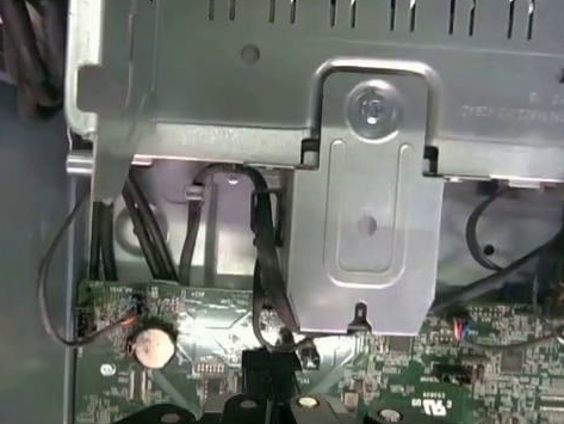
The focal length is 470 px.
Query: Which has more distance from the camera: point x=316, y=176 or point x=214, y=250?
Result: point x=214, y=250
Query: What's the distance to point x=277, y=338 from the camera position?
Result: 24.2 cm
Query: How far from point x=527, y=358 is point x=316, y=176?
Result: 17.7 cm
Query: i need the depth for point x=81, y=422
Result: 23.8 cm
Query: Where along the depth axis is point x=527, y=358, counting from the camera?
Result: 25.5 cm
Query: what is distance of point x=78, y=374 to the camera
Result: 23.5 cm
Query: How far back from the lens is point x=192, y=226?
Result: 24.7 cm
